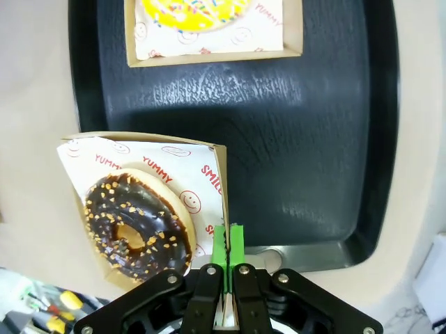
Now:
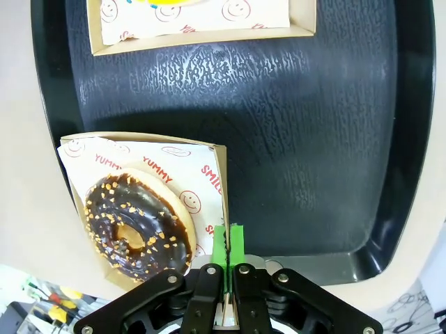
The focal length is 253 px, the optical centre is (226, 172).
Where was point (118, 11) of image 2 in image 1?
[147, 33]
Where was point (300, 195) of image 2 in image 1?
[294, 190]
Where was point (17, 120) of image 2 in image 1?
[42, 123]
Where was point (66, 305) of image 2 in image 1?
[65, 317]
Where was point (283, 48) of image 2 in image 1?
[277, 67]
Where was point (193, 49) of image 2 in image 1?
[207, 67]
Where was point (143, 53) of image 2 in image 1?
[167, 69]
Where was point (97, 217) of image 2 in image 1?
moved
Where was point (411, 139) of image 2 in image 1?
[384, 137]
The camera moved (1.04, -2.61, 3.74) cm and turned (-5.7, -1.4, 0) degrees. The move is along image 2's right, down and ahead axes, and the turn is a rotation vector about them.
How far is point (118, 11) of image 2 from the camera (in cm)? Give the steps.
In image 1: (147, 33)
Lens distortion: too large to triangulate
Depth by eye ≈ 12.5 cm
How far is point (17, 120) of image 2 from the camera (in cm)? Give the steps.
In image 1: (42, 123)
Lens distortion: too large to triangulate
Depth by eye ≈ 20.1 cm
